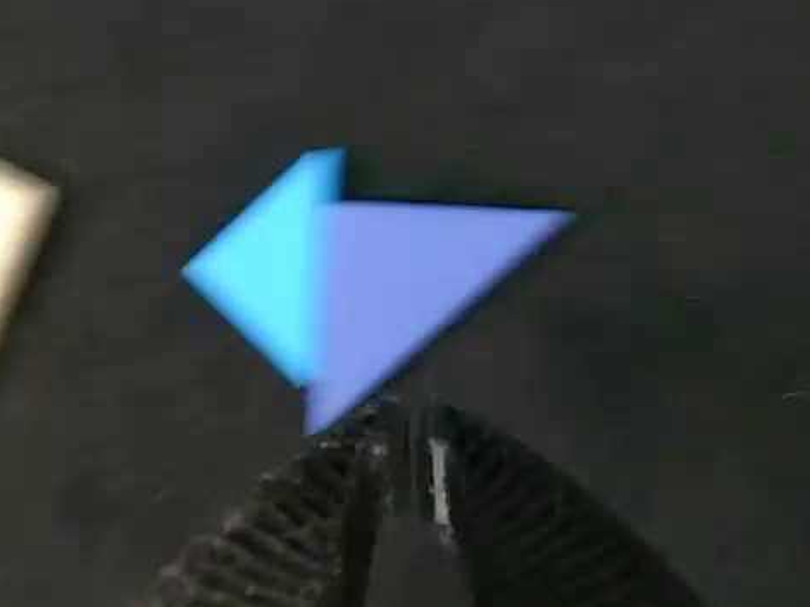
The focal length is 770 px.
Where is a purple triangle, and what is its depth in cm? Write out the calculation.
Position in the image: (405, 264)
Opposite edges: (338, 205), (442, 327)
Apparent size = sqrt((442 - 338)^2 + (327 - 205)^2) = 160 px
Physical size: about 3.2 cm
Distance from the camera = focal length * physical size / apparent size = 770 * 3.2 / 160 = 15.4 cm
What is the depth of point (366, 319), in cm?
15.8
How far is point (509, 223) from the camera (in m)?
0.157
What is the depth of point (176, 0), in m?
0.150
